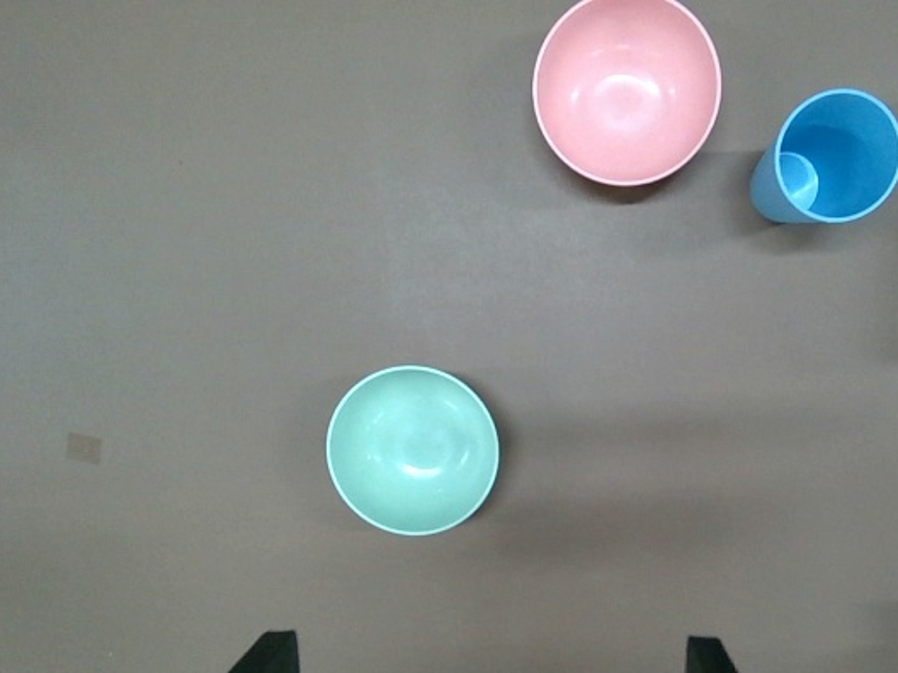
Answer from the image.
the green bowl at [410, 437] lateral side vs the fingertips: Left.
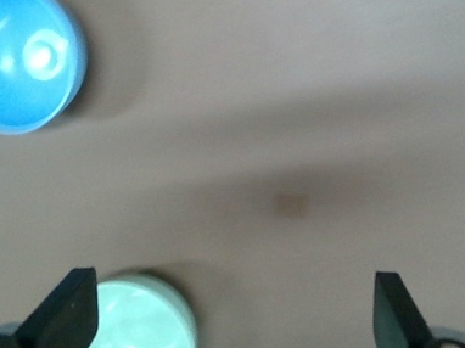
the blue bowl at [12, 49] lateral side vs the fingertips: Left.
